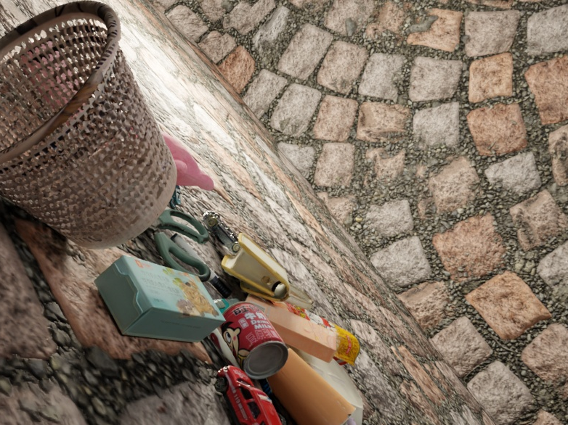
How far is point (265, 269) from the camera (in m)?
1.111
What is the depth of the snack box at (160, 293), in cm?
78.3
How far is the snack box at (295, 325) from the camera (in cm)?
105.1
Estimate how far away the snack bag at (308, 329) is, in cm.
120.6
